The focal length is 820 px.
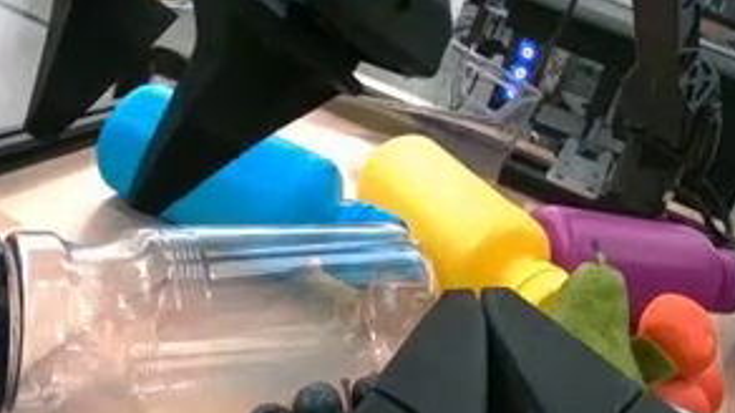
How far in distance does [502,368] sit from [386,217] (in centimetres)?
38.3

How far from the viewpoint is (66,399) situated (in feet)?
1.14

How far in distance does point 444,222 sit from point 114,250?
0.21 m

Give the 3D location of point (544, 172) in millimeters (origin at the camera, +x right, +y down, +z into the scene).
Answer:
(174, -34, 790)

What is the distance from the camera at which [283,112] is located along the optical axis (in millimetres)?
272

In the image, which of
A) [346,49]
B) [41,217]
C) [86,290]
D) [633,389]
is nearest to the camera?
[633,389]

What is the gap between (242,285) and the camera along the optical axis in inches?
13.50

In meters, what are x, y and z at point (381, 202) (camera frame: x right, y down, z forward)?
(0.010, -0.003, 0.530)

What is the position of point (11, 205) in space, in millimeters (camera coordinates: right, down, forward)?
(-201, -1, 472)

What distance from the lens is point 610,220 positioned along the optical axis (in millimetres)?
543

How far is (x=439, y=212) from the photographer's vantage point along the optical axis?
0.49m

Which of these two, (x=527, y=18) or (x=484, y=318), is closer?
(x=484, y=318)

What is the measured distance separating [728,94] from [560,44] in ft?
0.77

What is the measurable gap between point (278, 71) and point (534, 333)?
18.9 centimetres

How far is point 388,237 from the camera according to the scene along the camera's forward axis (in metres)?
0.38

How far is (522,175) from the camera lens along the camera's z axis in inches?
30.10

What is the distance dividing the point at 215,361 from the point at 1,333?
8.9 cm

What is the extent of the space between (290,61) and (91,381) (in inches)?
6.21

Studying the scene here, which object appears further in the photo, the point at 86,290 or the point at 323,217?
the point at 323,217

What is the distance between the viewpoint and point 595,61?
41.86 inches

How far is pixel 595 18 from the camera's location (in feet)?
3.46

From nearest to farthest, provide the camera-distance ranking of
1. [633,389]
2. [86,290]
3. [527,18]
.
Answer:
[633,389], [86,290], [527,18]

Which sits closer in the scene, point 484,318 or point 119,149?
point 484,318
